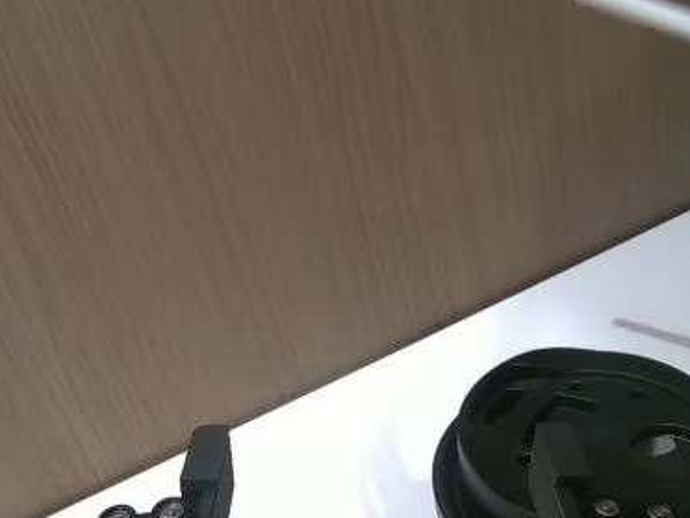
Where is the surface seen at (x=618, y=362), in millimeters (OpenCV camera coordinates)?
(82, 31, 215)

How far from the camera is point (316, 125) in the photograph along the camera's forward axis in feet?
1.257

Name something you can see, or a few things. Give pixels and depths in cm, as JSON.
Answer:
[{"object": "cup", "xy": [655, 444], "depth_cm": 18.6}]

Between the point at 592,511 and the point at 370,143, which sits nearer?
the point at 592,511

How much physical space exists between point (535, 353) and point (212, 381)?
0.227m

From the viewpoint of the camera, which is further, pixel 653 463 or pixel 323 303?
pixel 323 303

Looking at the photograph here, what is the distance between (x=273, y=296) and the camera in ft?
1.326

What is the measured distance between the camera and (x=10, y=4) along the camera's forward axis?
309 mm

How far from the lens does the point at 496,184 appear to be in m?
0.445

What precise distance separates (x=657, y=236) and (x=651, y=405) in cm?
33.3

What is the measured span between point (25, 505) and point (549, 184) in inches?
14.06

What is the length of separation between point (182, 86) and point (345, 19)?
0.089 meters

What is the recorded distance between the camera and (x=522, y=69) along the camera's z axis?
42.5cm

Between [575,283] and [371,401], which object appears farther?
[575,283]

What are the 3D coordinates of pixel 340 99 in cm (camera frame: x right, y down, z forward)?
(-0.2, -8.2, 38.4)

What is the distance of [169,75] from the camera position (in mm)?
344

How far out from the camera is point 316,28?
367mm

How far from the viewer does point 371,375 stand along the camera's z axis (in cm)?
43.2
